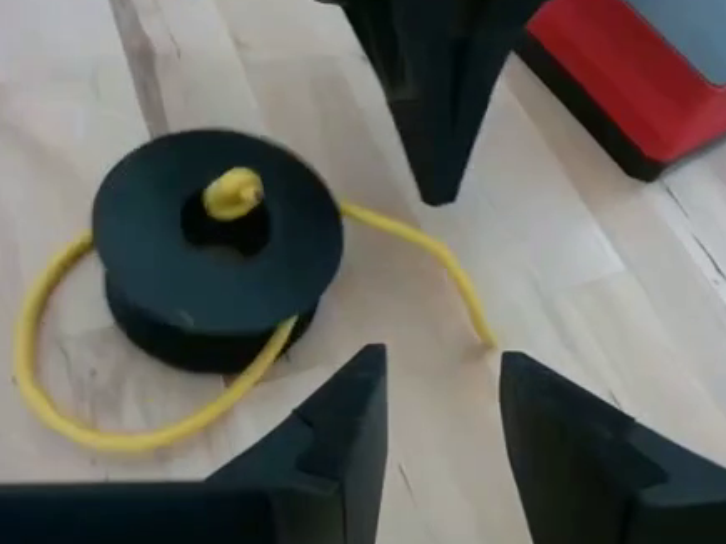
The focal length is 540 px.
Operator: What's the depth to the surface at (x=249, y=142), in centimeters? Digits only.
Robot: 17
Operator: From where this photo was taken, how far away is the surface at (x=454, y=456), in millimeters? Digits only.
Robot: 172
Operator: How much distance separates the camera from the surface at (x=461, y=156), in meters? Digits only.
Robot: 0.17
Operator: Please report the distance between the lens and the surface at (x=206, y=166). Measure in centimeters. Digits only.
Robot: 16
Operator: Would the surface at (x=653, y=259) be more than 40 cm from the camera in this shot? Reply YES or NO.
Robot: NO
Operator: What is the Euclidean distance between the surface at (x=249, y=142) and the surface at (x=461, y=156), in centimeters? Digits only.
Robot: 7
